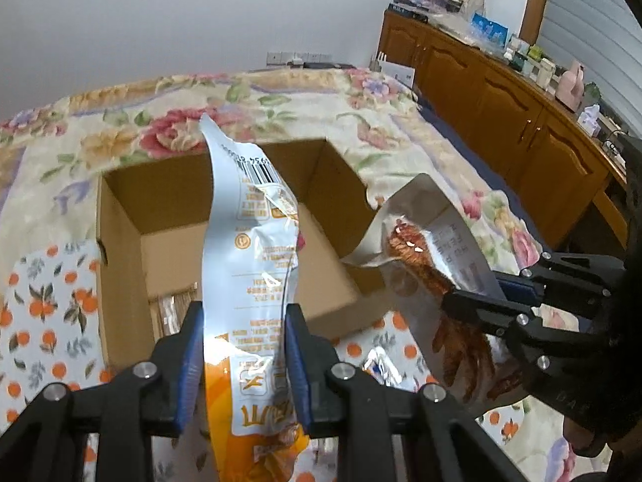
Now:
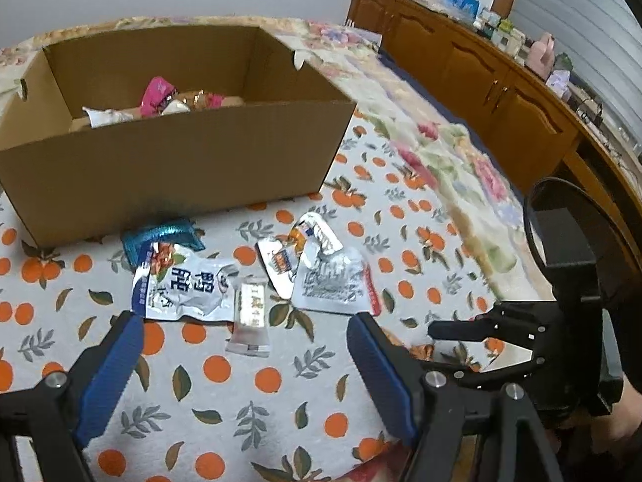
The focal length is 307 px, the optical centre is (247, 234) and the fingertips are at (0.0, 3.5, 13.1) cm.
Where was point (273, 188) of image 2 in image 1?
[347, 330]
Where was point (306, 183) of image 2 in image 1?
[371, 315]
